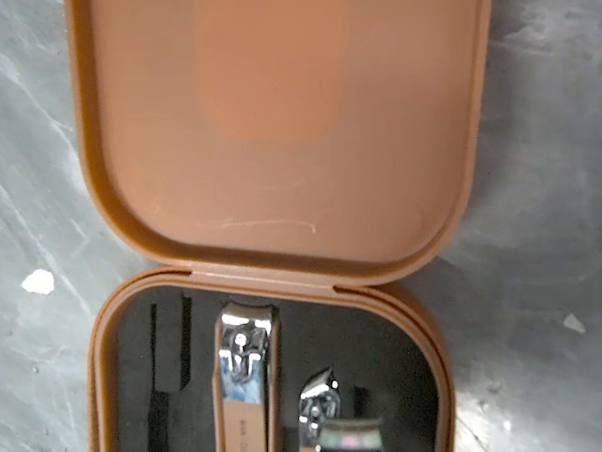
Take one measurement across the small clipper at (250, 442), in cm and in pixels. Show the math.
Physical span ≈ 1.8 cm
Edges: (218, 444), (279, 441)
Span in the image = √((279 − 218)² + (444 − 441)²) = 61 px
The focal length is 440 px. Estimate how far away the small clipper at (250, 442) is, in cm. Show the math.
Depth = focal length × physical span / span in the image = 440 × 1.8 / 61 = 13.0 cm
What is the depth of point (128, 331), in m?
0.13
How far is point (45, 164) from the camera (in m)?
0.15
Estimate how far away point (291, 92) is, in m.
0.11
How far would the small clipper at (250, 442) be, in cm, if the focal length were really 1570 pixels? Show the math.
Depth = focal length × physical span / span in the image = 1570 × 1.8 / 61 = 46.3 cm
